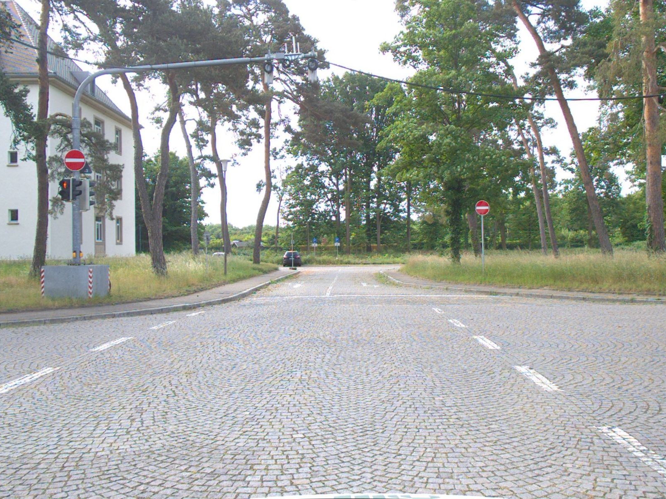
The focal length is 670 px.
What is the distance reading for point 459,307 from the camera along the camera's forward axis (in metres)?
17.5

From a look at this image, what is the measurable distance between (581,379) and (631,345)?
3.05 metres

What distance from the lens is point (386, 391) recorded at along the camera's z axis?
725 centimetres

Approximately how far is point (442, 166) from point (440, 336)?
24.0m

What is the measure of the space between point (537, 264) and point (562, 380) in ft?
61.2

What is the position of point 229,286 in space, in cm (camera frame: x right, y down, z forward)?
(-437, 150, 2844)

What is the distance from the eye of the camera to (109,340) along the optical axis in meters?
11.7

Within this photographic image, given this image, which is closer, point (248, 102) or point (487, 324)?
point (487, 324)

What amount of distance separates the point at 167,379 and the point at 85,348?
3.37 metres

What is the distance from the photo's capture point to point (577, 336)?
37.3 ft

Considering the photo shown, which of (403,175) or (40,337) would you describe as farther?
(403,175)

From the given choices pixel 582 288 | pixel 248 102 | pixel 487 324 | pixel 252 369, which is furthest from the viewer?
pixel 248 102

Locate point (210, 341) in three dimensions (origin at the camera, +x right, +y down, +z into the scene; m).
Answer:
(-2.06, 1.47, 11.39)

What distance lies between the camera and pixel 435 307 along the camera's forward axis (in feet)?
58.3

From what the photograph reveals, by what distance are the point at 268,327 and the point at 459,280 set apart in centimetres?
1692

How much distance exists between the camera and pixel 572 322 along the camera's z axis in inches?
544

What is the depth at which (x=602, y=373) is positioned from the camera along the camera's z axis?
26.8 ft

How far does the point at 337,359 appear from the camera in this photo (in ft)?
30.4

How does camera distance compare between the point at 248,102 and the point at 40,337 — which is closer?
the point at 40,337

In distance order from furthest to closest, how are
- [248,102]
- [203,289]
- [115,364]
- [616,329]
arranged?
[248,102], [203,289], [616,329], [115,364]

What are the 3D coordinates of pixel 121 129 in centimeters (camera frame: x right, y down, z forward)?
(-1748, -946, 5612)

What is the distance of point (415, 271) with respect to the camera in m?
38.2

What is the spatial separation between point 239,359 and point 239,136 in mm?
45243
